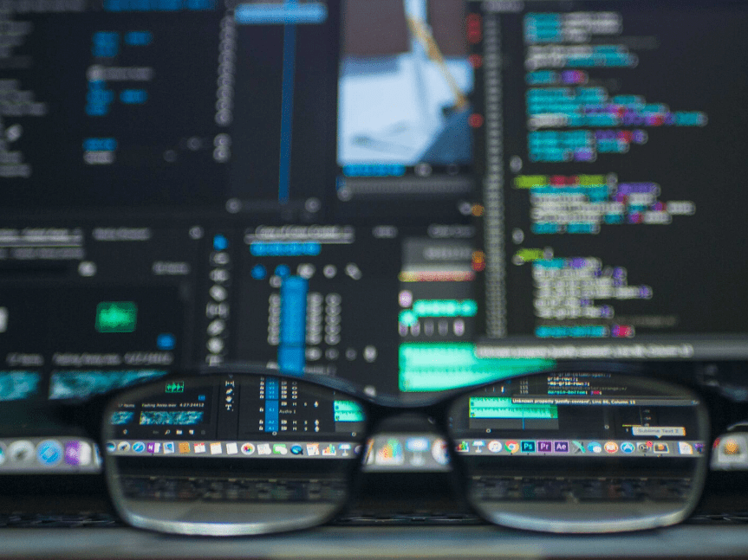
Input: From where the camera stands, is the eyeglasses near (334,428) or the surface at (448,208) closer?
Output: the eyeglasses near (334,428)
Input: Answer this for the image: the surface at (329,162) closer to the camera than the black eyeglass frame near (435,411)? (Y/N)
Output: N
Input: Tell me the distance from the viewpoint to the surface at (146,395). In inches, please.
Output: approximately 4.4 in
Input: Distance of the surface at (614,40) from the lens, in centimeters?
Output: approximately 16.4 cm
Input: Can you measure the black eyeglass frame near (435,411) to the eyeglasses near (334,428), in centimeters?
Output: approximately 2.1 cm
